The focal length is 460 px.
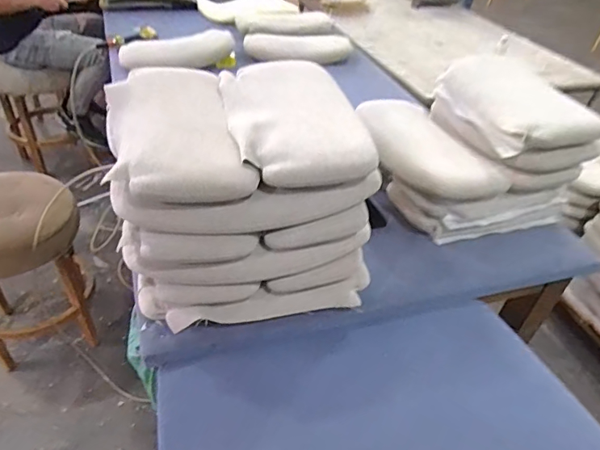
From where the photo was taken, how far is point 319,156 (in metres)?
0.72

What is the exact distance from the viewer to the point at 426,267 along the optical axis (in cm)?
107.7

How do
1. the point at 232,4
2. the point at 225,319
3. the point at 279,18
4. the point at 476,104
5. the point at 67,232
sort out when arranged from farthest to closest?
the point at 232,4, the point at 279,18, the point at 67,232, the point at 476,104, the point at 225,319

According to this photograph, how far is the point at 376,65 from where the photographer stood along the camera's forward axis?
216.0 centimetres

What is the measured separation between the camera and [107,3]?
2320 mm

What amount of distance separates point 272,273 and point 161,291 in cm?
19.7

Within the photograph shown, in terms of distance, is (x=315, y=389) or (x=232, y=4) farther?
(x=232, y=4)

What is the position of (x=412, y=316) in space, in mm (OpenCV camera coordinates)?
(225, 188, 926)

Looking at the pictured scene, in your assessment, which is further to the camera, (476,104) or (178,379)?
(476,104)

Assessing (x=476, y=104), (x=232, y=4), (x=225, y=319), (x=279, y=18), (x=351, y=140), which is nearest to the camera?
(x=351, y=140)

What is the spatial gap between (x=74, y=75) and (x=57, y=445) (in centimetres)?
157.3

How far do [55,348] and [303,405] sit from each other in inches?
51.18

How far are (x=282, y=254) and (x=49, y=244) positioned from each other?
94.4 centimetres

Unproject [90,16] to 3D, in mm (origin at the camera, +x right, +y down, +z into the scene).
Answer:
(-1099, -1071, 2517)

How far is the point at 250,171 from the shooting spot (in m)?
0.72

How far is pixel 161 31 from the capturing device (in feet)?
8.32

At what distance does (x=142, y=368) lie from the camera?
1185 millimetres

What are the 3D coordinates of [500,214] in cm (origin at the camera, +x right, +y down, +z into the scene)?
(47.4, -1.9, 112.5)

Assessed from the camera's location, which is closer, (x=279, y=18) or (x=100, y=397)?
(x=100, y=397)

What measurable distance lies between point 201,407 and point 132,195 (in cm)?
38.9

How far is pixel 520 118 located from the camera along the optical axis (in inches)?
42.84

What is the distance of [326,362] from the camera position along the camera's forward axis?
85.0 centimetres

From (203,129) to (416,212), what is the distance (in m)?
0.57
